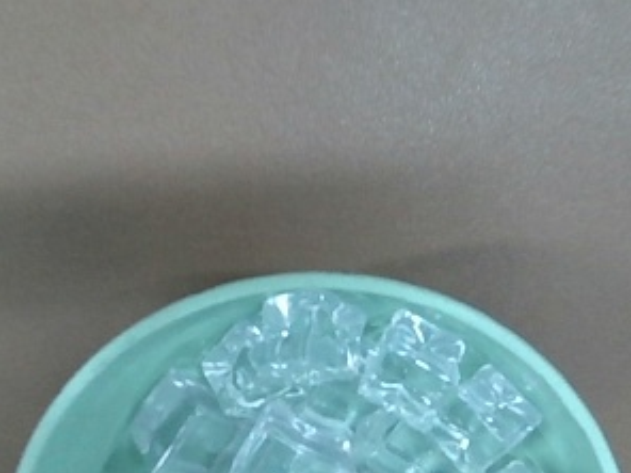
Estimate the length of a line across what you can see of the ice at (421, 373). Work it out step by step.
Real size ≈ 2.0 cm
Edge pixels: (376, 347), (452, 391)
Size in the image = √((452 - 376)² + (391 - 347)²) = 88 px
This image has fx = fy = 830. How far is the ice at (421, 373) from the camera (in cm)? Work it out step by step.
Depth = focal length × real size / size in the image = 830 × 2.0 / 88 = 18.9 cm
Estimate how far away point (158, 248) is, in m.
0.211
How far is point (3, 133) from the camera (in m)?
0.204
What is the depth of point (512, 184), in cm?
20.7
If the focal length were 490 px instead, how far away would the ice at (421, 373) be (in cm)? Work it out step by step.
Depth = focal length × real size / size in the image = 490 × 2.0 / 88 = 11.1 cm
